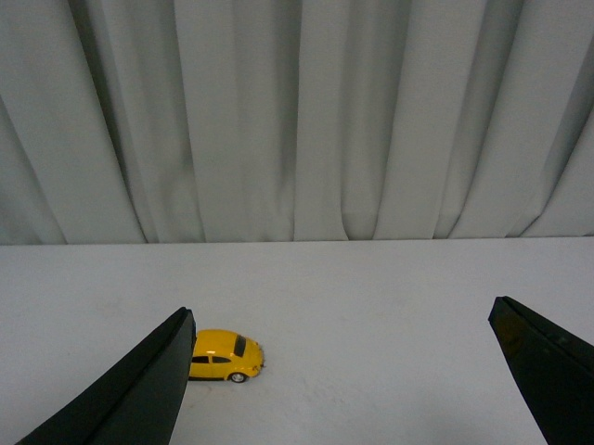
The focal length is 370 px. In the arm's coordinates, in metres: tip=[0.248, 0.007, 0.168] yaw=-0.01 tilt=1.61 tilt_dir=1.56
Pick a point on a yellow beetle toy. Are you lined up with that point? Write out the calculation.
Yellow beetle toy: at (222, 356)
Going straight down, the gripper lands: below the picture
Gap right in the picture ≈ -0.085 m
Gap up in the picture ≈ 0.175 m
Picture right, in the arm's axes = (cos(yaw), sin(yaw)) = (cos(-0.01), sin(-0.01)) = (1.000, -0.010)
Picture up, in the arm's axes = (-sin(yaw), cos(yaw)) = (0.010, 1.000)
Move = gap right × picture right + gap up × picture up = -0.085 × (1.000, -0.010) + 0.175 × (0.010, 1.000) = (-0.083, 0.176) m
Target = tip + move = (0.248, 0.007) + (-0.083, 0.176) = (0.165, 0.183) m
Length of the move = √((-0.083)² + 0.176²) = 0.195 m
Lined up (within 0.02 m)? 0.195 ≥ 0.02, so no
